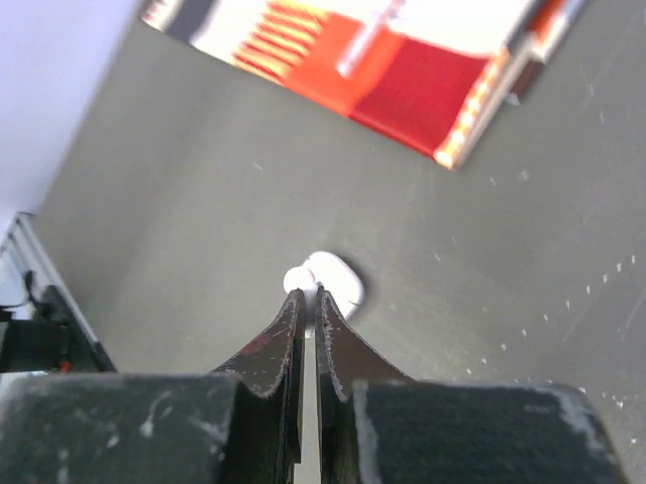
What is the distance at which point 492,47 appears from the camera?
280 millimetres

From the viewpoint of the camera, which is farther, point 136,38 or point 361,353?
point 136,38

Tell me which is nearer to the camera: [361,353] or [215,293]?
[361,353]

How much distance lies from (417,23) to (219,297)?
0.988ft

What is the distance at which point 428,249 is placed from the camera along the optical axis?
0.285 meters

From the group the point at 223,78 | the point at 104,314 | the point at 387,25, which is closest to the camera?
the point at 387,25

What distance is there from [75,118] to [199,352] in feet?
1.666

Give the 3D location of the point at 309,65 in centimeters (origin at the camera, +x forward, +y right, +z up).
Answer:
(37.4, -1.3, 17.1)

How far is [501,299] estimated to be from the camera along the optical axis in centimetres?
25.3

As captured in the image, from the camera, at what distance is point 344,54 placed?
35.5 centimetres

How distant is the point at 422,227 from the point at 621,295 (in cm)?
12.5

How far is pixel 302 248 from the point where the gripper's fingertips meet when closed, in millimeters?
197

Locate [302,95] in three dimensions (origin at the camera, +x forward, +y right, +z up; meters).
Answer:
(0.367, -0.019, 0.140)

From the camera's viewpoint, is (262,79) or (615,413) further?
(262,79)

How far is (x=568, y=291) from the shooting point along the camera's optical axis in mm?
234

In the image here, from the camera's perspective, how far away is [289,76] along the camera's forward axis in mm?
379

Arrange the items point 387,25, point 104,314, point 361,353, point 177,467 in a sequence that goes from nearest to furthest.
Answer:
point 177,467, point 361,353, point 387,25, point 104,314

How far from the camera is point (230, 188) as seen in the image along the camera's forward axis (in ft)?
1.338

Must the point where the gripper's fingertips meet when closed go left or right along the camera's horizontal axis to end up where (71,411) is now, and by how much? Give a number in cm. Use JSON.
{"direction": "left", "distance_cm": 1.7}

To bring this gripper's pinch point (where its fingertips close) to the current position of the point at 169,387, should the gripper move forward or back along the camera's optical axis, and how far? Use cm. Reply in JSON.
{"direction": "back", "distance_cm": 11.6}

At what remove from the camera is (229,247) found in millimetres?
392

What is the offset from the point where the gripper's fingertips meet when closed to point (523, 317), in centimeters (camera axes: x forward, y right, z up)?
(9.5, 12.8, -2.4)

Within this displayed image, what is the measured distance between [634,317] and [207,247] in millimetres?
352

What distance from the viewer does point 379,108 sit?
0.320 meters

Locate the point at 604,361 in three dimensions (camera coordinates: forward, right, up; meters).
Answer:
(0.218, 0.157, -0.065)

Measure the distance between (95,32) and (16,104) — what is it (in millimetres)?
163

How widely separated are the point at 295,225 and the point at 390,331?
127mm
